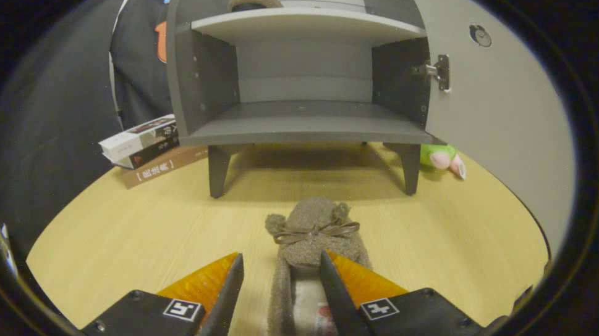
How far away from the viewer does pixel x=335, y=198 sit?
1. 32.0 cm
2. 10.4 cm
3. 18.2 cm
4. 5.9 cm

1. 32.0 cm

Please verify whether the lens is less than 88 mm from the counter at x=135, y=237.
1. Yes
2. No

2. No

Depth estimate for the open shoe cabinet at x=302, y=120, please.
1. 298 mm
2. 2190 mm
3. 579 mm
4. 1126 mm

1. 298 mm

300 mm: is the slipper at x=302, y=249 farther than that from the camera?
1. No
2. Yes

1. No

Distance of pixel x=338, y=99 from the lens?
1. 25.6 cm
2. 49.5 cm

2. 49.5 cm

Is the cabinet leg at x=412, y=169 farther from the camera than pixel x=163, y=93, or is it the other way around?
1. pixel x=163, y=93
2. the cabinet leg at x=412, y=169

1. pixel x=163, y=93

